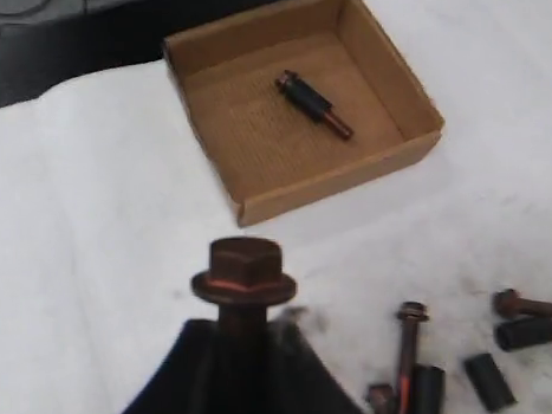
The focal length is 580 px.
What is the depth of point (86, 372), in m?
0.36
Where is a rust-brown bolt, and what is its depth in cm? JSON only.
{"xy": [382, 398], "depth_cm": 35.1}
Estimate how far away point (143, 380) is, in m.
0.35
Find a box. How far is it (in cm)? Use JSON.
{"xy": [279, 162], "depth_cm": 41.8}
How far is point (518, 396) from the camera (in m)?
0.35
